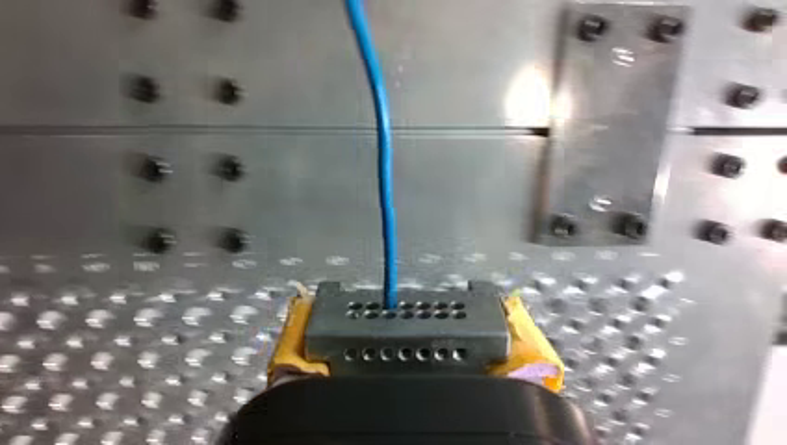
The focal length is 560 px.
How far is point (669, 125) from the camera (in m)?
0.231
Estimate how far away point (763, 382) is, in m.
0.278
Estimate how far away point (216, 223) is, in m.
0.231
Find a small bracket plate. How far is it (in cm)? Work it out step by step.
Location: (624, 38)
Endpoints: (554, 117), (666, 131)
Span in the image = √((666 − 554)² + (131 − 117)²) = 113 px
Real span ≈ 4.8 cm
Depth = focal length × real span / span in the image = 560 × 4.8 / 113 = 23.8 cm
